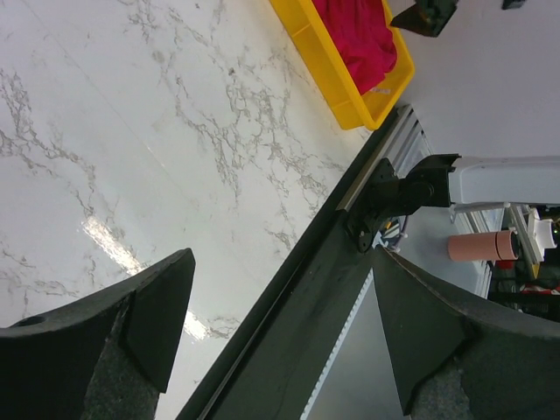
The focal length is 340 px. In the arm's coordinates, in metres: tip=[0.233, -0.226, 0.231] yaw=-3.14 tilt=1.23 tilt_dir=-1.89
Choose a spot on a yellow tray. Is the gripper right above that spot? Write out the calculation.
Yellow tray: at (354, 111)
Where the gripper would land: (122, 273)
Gap right in the picture ~ 0.310 m
Gap up in the picture ~ 0.261 m
Picture right, in the arm's axes = (cos(yaw), sin(yaw)) = (cos(-3.14), sin(-3.14)) = (-1.000, -0.002)
Picture up, in the arm's axes = (-sin(yaw), cos(yaw)) = (0.002, -1.000)
Move = gap right * picture right + gap up * picture up = 0.310 * (-1.000, -0.002) + 0.261 * (0.002, -1.000) = (-0.309, -0.262) m
New position = tip + move = (0.233, -0.226) + (-0.309, -0.262) = (-0.076, -0.488) m
Length of the move = sqrt((-0.309)**2 + (-0.262)**2) = 0.405 m
Lined up (within 0.02 m)? 0.405 >= 0.02, so no
